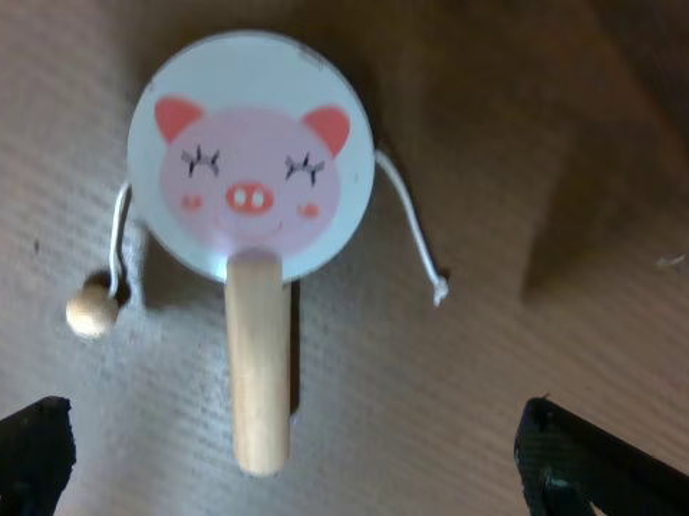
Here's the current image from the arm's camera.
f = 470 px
Query: which direction does the wooden bead at 91,307 have to move sideways to be centered in the pic?
Result: Right.
Query: Keeping the wooden bead at 91,307 where it is, which way must the pig-face rattle drum at 250,142 be moved to reach it, right or left?
Result: Left.
Query: Is the 30 millimeters opening of the gripper wide enough for the wooden bead at 91,307? (yes/no)
Result: Yes.
